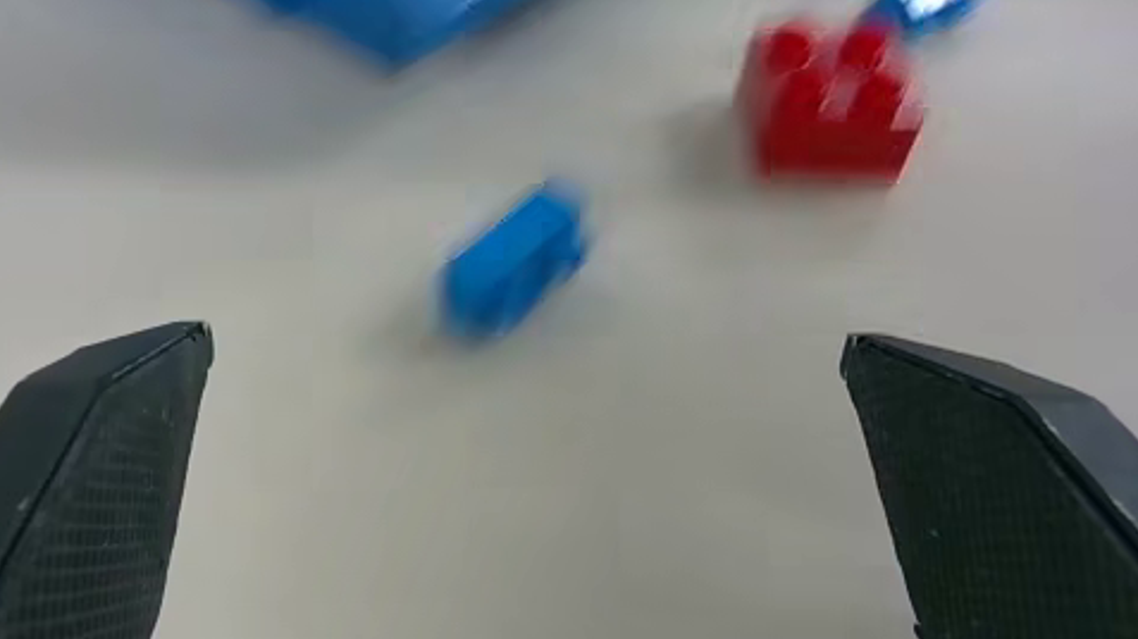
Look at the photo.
Measured from the red block at (829, 101), is the blue block at (530, 251) up or down in the camera frame? Answer: Down
Reply with right or left: which side of the red block at (829, 101) is the blue block at (530, 251) on in the image? Answer: Left
